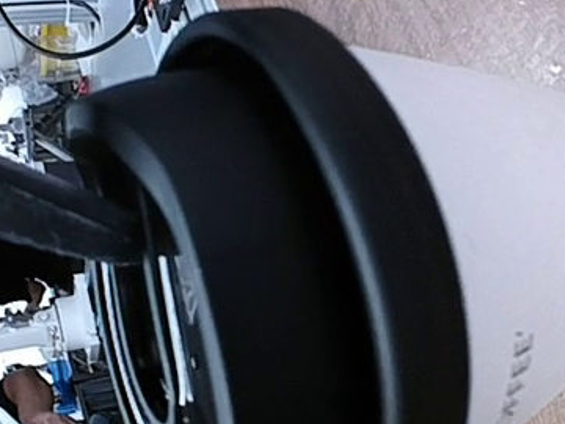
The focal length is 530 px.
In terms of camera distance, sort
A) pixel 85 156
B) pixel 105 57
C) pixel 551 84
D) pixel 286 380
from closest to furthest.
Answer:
1. pixel 286 380
2. pixel 85 156
3. pixel 551 84
4. pixel 105 57

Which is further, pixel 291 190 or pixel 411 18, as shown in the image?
pixel 411 18

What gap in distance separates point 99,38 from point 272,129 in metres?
0.75

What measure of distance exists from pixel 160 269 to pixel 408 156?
0.04 m

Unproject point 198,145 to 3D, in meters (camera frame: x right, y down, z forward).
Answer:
(-0.008, -0.007, 0.052)

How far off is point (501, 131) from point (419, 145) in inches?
0.72

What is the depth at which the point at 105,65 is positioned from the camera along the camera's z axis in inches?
26.61

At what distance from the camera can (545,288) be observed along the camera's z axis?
61mm

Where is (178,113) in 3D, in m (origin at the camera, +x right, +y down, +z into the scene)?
(-0.011, -0.010, 0.055)

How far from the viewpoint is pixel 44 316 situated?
0.96m

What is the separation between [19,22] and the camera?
683 mm

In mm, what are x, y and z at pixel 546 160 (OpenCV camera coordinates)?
(37, -7, 68)

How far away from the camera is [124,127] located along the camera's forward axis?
5.5 centimetres

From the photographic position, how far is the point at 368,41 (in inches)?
8.25

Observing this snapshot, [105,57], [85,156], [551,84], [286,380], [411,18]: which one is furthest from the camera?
[105,57]

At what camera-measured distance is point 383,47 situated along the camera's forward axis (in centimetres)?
20.2

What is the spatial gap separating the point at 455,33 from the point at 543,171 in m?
0.12

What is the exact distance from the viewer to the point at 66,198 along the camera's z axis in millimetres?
60

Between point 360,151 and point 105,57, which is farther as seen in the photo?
point 105,57

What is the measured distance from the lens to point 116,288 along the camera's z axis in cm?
8.4

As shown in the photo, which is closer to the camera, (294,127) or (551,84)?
(294,127)

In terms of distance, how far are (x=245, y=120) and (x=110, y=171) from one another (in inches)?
0.89

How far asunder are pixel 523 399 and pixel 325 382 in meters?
0.03
